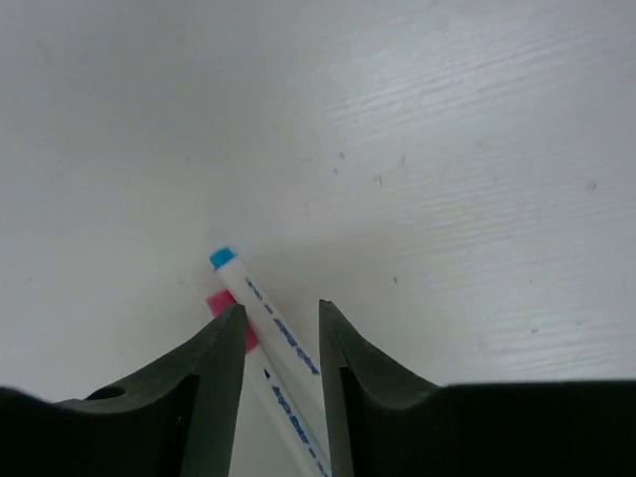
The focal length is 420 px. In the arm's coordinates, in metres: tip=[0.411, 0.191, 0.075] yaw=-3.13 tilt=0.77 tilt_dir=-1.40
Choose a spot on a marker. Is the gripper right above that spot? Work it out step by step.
Marker: at (269, 323)
Spot straight below the gripper: (302, 286)
Offset right in the image ~ -0.015 m
Offset up in the image ~ -0.018 m
Image right, in the arm's axes = (cos(yaw), sin(yaw)) = (cos(-3.13), sin(-3.13)) = (-1.000, -0.012)
Image up, in the arm's axes = (-sin(yaw), cos(yaw)) = (0.012, -1.000)
Move = offset right * image right + offset up * image up = -0.015 * (-1.000, -0.012) + (-0.018) * (0.012, -1.000) = (0.015, 0.018) m
Goal = tip + move = (0.411, 0.191) + (0.015, 0.018) = (0.426, 0.209) m
Length of the move = sqrt(0.015**2 + 0.018**2) = 0.023 m
Lined up (within 0.02 m)? 0.023 >= 0.02, so no
